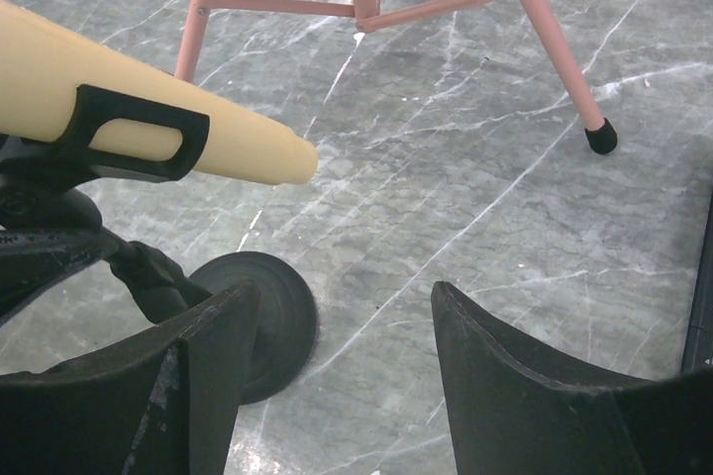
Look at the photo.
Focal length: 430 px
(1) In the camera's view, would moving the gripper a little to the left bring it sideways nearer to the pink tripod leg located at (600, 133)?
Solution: no
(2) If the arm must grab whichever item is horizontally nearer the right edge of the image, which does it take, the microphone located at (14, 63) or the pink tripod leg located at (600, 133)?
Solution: the pink tripod leg
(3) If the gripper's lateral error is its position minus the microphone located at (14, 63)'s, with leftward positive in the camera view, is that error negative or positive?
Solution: negative
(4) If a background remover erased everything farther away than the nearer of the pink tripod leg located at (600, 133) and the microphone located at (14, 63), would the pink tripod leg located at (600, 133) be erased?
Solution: yes
